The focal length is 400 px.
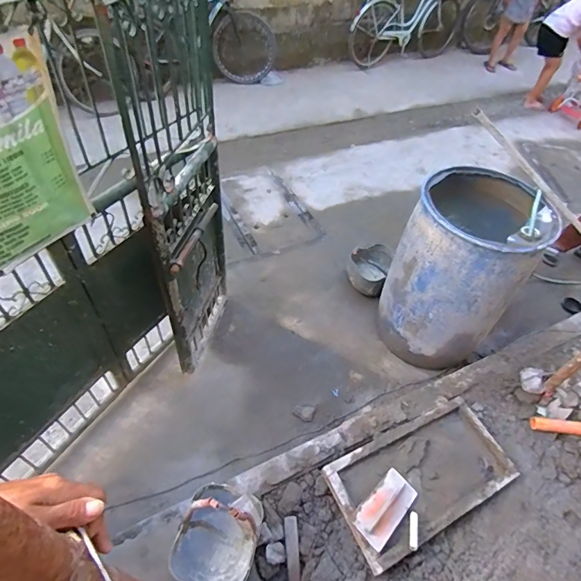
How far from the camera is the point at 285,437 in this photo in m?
1.758

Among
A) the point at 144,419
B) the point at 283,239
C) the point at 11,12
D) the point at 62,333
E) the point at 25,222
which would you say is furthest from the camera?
the point at 283,239

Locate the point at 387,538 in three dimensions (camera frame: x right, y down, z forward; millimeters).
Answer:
(339, 868, 1401)

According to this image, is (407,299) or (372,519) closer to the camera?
(372,519)

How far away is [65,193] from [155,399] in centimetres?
102.0

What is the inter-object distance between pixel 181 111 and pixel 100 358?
965 mm

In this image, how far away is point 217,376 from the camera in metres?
1.891

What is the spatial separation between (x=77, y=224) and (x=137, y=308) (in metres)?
0.526

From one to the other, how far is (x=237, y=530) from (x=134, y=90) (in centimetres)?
140.2

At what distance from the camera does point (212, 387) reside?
1.857m

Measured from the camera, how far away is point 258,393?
74.24 inches

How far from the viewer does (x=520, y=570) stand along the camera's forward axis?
55.81 inches

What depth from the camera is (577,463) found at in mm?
1660

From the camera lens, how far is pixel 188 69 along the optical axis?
1.233 m

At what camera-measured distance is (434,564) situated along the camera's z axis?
1.403 m

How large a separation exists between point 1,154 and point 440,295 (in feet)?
4.938

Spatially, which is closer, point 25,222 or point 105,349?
point 25,222

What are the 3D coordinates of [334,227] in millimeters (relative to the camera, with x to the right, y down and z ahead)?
(283, -408, 2574)

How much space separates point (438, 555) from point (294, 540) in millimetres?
514

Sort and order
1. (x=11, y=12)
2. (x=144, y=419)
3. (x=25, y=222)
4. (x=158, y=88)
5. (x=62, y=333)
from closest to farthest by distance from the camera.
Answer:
(x=11, y=12), (x=25, y=222), (x=158, y=88), (x=62, y=333), (x=144, y=419)

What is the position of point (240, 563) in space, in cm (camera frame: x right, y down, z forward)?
(-16.2, 89.1, 130.7)

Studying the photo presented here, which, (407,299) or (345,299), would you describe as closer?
(407,299)

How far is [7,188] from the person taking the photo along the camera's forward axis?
97.6 cm
